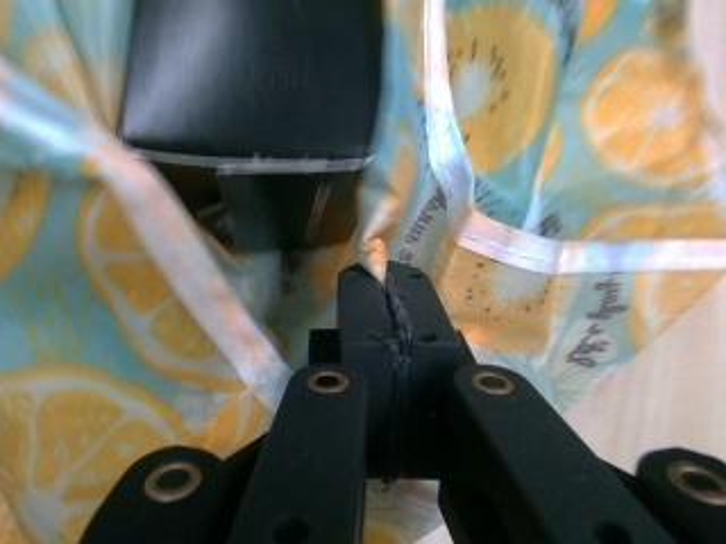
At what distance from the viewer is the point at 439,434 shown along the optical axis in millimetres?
80

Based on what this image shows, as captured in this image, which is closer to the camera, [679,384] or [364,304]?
[364,304]

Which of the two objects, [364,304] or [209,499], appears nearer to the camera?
[209,499]

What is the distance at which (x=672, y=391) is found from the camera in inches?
5.73

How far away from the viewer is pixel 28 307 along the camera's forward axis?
0.287 feet

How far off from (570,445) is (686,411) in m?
0.110

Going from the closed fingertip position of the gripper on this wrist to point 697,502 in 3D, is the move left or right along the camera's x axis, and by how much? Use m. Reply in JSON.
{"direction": "right", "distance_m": 0.033}

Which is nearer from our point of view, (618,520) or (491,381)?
(618,520)

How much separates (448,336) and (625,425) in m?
0.092

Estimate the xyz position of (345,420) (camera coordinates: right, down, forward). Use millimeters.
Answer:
(-2, 19, 63)

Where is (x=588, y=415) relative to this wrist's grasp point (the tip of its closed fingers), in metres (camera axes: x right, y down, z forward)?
(0.058, 0.032, 0.023)

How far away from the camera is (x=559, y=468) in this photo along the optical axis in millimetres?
56

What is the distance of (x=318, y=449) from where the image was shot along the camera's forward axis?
0.058 metres

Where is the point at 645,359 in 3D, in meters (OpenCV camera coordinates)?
(0.082, 0.025, 0.146)

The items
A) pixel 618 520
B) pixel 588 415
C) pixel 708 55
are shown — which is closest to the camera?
pixel 618 520

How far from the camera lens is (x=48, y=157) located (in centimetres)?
8.7

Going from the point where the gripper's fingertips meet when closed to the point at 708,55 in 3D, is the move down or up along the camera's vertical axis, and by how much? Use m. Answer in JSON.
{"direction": "up", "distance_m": 0.082}

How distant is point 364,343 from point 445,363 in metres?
0.013

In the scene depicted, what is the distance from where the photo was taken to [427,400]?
0.079 meters

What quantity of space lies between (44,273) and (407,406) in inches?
2.74

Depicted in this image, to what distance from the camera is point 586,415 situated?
13.6 centimetres

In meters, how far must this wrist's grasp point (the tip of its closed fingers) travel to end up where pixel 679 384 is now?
0.097

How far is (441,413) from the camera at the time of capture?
0.079 metres

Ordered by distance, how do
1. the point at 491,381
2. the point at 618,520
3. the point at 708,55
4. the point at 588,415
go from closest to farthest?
the point at 618,520, the point at 491,381, the point at 588,415, the point at 708,55

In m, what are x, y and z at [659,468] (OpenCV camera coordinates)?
(0.035, 0.024, 0.061)

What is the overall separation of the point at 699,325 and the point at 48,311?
17.1 cm
